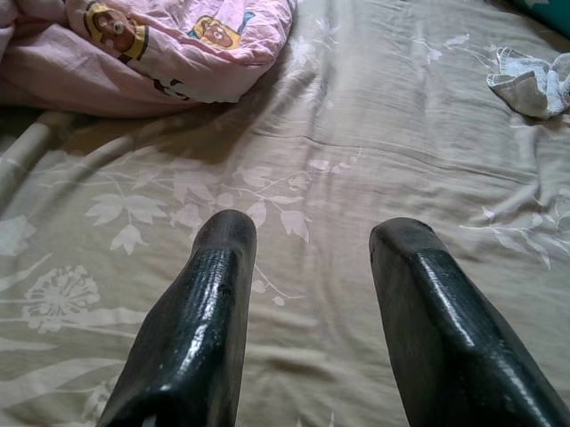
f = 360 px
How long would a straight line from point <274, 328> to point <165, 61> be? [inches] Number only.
12
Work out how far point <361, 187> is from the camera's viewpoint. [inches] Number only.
17
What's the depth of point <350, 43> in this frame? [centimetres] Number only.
60
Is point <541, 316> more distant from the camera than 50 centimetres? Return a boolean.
false
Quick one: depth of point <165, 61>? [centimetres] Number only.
38
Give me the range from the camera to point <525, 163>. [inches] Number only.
20
